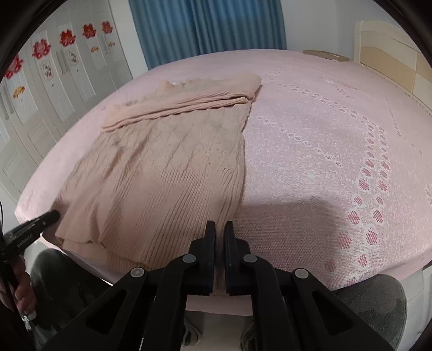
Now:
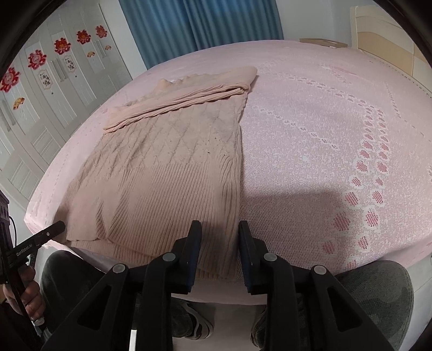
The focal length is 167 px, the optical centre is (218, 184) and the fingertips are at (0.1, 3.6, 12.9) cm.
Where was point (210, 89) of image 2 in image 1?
[214, 95]
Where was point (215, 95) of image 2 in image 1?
[218, 102]
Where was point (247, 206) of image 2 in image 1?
[252, 221]
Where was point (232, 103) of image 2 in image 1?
[236, 111]
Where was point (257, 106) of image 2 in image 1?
[261, 116]
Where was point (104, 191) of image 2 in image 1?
[100, 192]
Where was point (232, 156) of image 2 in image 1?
[234, 168]
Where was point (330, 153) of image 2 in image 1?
[334, 170]
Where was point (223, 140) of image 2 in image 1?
[226, 151]
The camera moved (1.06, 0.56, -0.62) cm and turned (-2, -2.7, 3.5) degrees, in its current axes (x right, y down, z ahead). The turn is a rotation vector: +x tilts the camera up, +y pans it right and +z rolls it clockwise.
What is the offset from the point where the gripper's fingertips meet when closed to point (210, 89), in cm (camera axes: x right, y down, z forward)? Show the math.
Same point in image 1: (214, 95)
Lens distortion: too large to triangulate
Depth ≈ 28.4 cm
Right of the camera ≈ -1.7 cm
Down from the camera ≈ -18.2 cm
From the fingertips = (right, down, depth) - fingertips = (-1.7, -18.2, 28.4) - (0.1, 3.6, 12.9) = (-1.8, -21.8, 15.5) cm
Is that point where the fingertips would close? no
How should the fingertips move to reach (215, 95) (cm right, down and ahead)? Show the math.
Same point in image 1: (218, 102)
Lens distortion: too large to triangulate
Depth ≈ 27.7 cm
Right of the camera ≈ -0.7 cm
Down from the camera ≈ -16.4 cm
From the fingertips = (right, down, depth) - fingertips = (-0.7, -16.4, 27.7) - (0.1, 3.6, 12.9) = (-0.8, -20.0, 14.8) cm
Is that point where the fingertips would close? no
